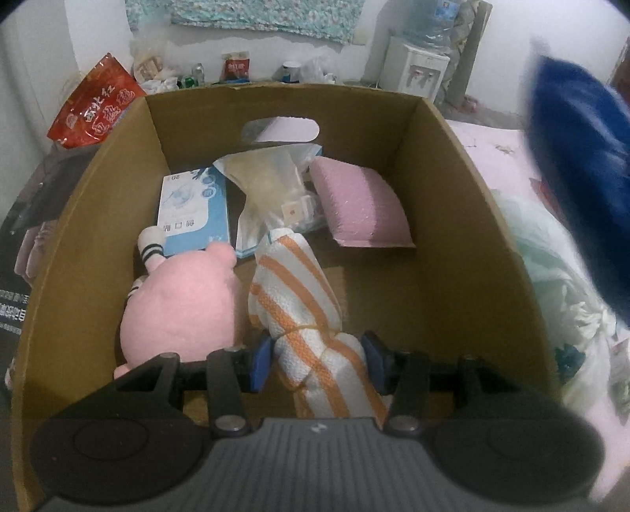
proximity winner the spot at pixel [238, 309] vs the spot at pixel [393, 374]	spot at pixel [393, 374]
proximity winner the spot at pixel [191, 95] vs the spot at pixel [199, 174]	spot at pixel [191, 95]
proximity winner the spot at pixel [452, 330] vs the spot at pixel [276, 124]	spot at pixel [452, 330]
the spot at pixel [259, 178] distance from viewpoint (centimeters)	26.2
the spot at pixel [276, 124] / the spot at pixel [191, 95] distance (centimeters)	9.2
